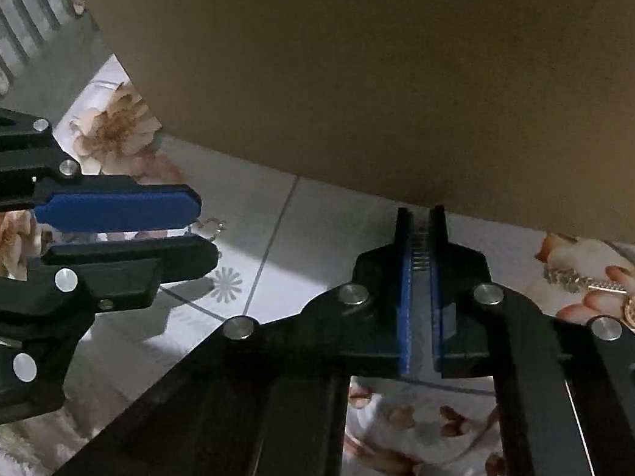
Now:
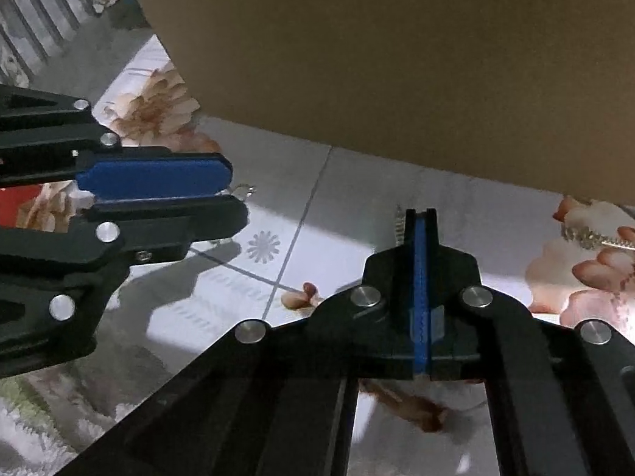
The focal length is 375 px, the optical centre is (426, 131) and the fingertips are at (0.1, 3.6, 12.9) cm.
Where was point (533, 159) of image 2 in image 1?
[518, 190]
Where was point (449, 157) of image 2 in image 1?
[426, 189]
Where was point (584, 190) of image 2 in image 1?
[569, 228]
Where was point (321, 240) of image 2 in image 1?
[284, 280]
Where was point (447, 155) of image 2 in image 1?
[424, 187]
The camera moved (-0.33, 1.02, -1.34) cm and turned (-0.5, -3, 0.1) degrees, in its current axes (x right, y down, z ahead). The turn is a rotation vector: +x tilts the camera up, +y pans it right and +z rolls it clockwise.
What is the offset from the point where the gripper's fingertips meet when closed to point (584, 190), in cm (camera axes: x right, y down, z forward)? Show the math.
In image 1: (569, 228)
Lens distortion: too large to triangulate
Estimated depth: about 12.9 cm
Right of the camera: about 5.8 cm
Down from the camera: about 2.2 cm
Offset = (right, down, depth) - fingertips = (5.8, 2.2, 12.9) - (0.1, 3.6, 12.9) = (5.7, -1.4, 0.0) cm
Would closing now pinch that exact spot? no
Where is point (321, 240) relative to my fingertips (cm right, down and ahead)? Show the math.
In image 1: (284, 280)
Lens distortion: too large to triangulate
Estimated depth: about 13.3 cm
Right of the camera: about -4.0 cm
Down from the camera: about 4.1 cm
Offset = (right, down, depth) - fingertips = (-4.0, 4.1, 13.3) - (0.1, 3.6, 12.9) = (-4.1, 0.5, 0.4) cm
Would closing now pinch that exact spot? maybe
